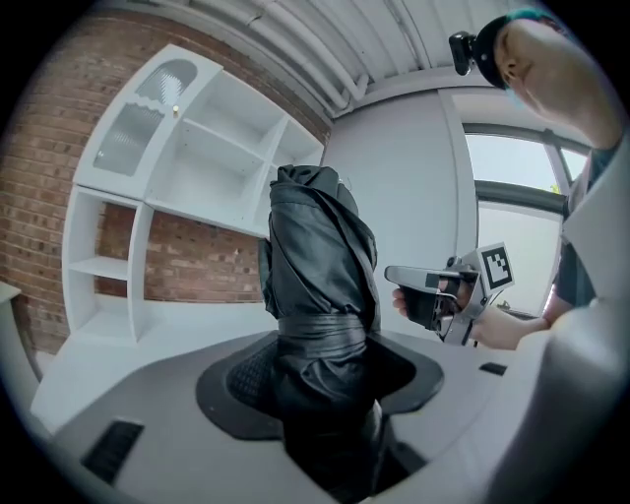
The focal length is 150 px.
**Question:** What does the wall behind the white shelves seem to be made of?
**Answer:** The wall seems to be made of reddish-brown brick.

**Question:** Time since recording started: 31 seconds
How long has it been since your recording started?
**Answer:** It has been 31 seconds since the recording started.

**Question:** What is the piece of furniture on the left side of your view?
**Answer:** It is a white shelving unit with open compartments and a glass-paned door.

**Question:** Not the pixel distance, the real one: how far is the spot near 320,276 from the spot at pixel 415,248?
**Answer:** Looks like 83.3 centimeters.

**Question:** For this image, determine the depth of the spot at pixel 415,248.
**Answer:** The camera is 72.5 centimeters from the spot at pixel 415,248.

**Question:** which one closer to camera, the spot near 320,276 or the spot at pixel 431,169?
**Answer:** The spot near 320,276 is closest.

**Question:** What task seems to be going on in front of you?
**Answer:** A person wearing a head-mounted device seems to be using a hand-held gripper, perhaps to demonstrate handling things.

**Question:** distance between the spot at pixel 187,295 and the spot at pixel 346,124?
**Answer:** Just about 190.2 centimeters.

